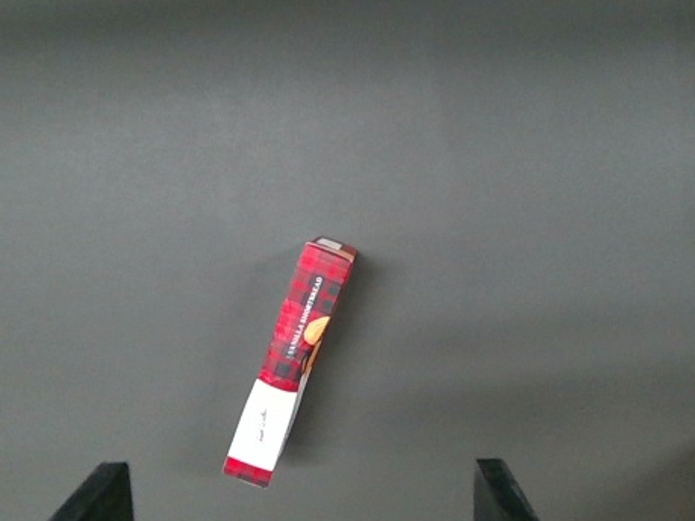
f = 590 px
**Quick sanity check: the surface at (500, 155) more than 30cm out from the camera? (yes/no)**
Yes

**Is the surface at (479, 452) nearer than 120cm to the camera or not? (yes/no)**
Yes

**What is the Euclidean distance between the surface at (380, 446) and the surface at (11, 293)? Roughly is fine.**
40cm

